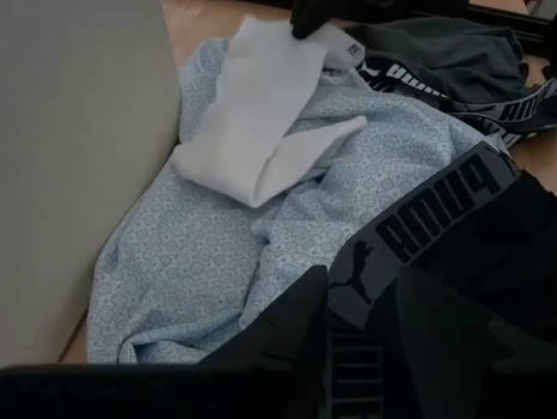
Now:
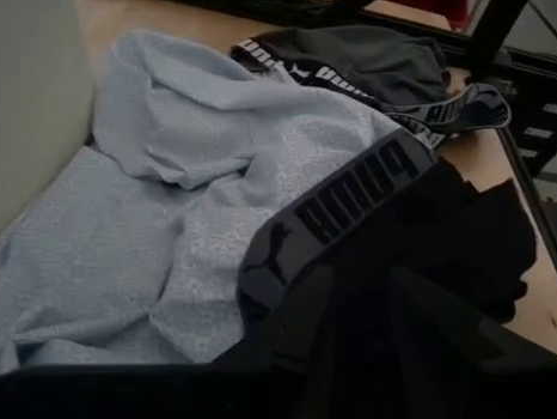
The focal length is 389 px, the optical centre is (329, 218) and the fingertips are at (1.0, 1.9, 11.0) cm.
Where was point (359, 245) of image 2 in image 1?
[439, 263]
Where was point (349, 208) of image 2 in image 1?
[428, 225]
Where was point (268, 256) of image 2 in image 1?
[352, 275]
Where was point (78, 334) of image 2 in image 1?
[180, 336]
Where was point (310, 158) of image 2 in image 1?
[388, 172]
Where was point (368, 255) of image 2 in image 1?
[448, 274]
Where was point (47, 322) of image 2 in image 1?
[153, 322]
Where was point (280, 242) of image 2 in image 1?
[363, 261]
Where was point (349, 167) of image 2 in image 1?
[429, 183]
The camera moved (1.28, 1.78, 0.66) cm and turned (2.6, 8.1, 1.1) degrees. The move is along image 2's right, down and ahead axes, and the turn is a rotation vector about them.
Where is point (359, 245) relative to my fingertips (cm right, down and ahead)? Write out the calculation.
Match in image 1: (439, 263)
Lens distortion: small
Corrected for the turn = (439, 263) rotated by (-2.6, -8.1, -1.1) degrees = (383, 278)
Parallax in y = 278 - 245 = 33 px
Pixels from centre = 278 - 218 = 60 px
Depth = (focal length × move down - pixels from centre × move ahead) / parallax = (389 × 1.78 - 60 × 0.66) / 33 = (692.42 - 39.6) / 33 = 652.82 / 33 = 19.8 cm
Right of the camera = (x - centre x) × depth / focal length = (359 - 329) × 19.8 / 389 = 1.5 cm
Down from the camera = (y - centre y) × depth / focal length = (245 - 218) × 19.8 / 389 = 1.4 cm
Offset = (right, down, depth) - fingertips = (1.5, 1.4, 19.8) - (1.0, 1.9, 11.0) = (0.5, -0.5, 8.8) cm
Is that point where the fingertips would close? no
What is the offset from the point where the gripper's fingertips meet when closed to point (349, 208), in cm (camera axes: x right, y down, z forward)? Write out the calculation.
Match in image 1: (428, 225)
Lens distortion: small
Corrected for the turn = (428, 225) rotated by (-2.6, -8.1, -1.1) degrees = (372, 241)
Parallax in y = 241 - 208 = 33 px
Pixels from centre = 241 - 218 = 23 px
Depth = (focal length × move down - pixels from centre × move ahead) / parallax = (389 × 1.78 - 23 × 0.66) / 33 = (692.42 - 15.18) / 33 = 677.24 / 33 = 20.5 cm
Right of the camera = (x - centre x) × depth / focal length = (349 - 329) × 20.5 / 389 = 1.1 cm
Down from the camera = (y - centre y) × depth / focal length = (208 - 218) × 20.5 / 389 = -0.5 cm
Offset = (right, down, depth) - fingertips = (1.1, -0.5, 20.5) - (1.0, 1.9, 11.0) = (0.1, -2.4, 9.5) cm
Is that point where the fingertips would close? no
